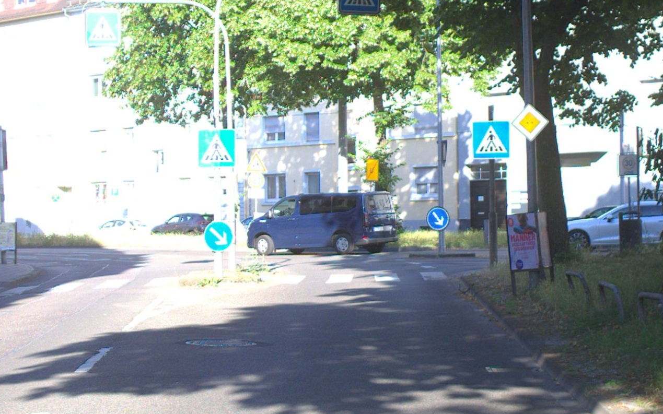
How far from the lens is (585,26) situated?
3438cm

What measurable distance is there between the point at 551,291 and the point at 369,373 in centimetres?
1062

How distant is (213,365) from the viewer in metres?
16.9

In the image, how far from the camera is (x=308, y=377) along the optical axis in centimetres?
1603

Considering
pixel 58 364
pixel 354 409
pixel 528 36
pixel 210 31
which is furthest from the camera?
pixel 210 31

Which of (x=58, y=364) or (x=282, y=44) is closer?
(x=58, y=364)

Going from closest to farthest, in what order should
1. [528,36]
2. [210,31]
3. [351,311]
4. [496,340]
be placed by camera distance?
[496,340]
[351,311]
[528,36]
[210,31]

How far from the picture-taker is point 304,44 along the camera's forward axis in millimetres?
59543

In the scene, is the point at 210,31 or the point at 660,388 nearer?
the point at 660,388

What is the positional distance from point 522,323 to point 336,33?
1502 inches

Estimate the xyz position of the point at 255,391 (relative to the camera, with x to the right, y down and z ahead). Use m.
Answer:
(-0.63, 1.50, 14.66)

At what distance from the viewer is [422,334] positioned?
843 inches

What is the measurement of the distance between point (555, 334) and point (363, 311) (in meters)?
6.46

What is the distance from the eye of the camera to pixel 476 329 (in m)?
22.5

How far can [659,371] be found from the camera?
1488 cm

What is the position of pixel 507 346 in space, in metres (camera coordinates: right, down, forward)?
(1.96, 1.55, 19.98)

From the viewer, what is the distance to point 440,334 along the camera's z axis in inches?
854

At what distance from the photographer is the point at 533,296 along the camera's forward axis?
26.7m

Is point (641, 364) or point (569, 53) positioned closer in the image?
point (641, 364)

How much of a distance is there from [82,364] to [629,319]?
6.53 meters

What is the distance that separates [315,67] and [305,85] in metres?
12.6

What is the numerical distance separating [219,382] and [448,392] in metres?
2.01

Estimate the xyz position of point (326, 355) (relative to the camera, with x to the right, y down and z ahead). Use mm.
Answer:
(-54, 1500, 18239)
